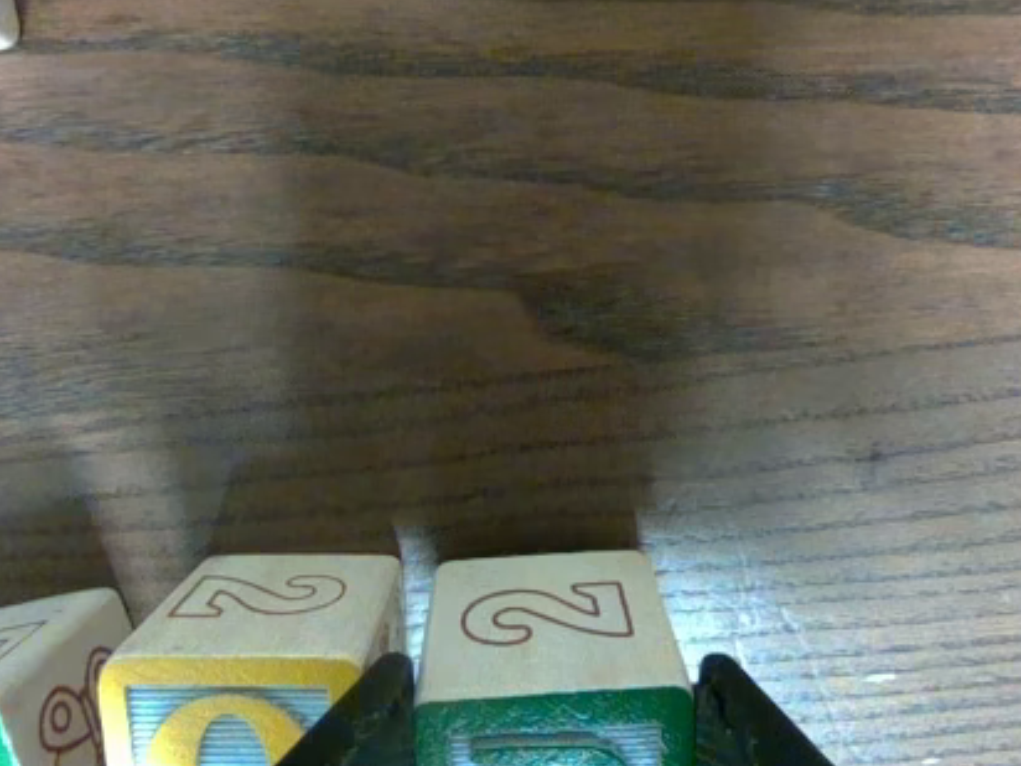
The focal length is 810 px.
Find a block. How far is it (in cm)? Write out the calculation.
Location: (551, 687)
Edge pixels: (417, 707), (692, 707)
Apparent size = 692 − 417 = 275 px
Actual size ≈ 2.8 cm
Distance from the camera = focal length × actual size ÷ apparent size = 810 × 2.8 ÷ 275 = 8.2 cm
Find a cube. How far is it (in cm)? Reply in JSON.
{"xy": [266, 635], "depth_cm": 9.3}
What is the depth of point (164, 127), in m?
0.10
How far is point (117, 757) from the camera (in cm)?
9.0
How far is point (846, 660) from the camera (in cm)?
12.4
